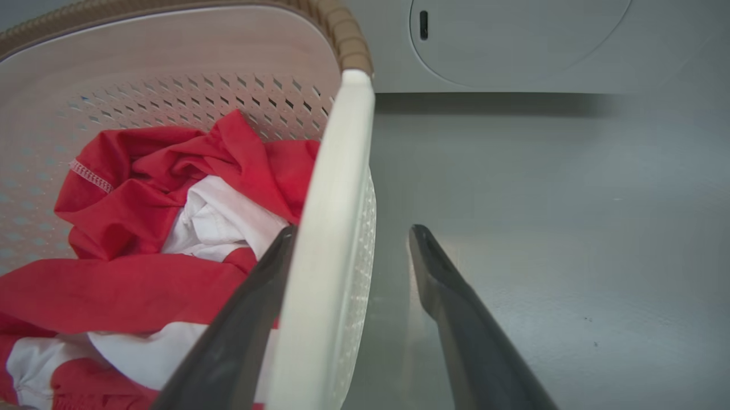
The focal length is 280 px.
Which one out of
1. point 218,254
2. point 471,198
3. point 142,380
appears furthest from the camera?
point 471,198

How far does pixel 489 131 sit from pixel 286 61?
16.0 cm

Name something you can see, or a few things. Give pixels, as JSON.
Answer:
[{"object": "handle", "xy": [352, 47]}]

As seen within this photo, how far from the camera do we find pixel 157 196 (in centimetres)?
17.4

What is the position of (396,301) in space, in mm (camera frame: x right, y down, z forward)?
(23, 54, 202)

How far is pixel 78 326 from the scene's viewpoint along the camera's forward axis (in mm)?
139

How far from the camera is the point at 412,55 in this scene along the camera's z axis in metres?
0.201

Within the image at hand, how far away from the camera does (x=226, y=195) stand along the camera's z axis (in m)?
0.166

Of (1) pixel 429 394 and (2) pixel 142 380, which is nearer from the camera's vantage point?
(2) pixel 142 380

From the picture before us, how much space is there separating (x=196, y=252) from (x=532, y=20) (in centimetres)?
24.4

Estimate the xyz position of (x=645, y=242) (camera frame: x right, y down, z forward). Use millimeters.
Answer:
(181, 10, 174)

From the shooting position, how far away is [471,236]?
0.202 meters

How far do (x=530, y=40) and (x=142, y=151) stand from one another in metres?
0.266

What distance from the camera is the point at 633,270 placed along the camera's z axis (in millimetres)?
172

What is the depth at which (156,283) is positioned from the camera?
15.0cm

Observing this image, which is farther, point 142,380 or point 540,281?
point 540,281

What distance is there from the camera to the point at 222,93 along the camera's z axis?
16.9 centimetres

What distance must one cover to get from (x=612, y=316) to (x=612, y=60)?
0.168 m
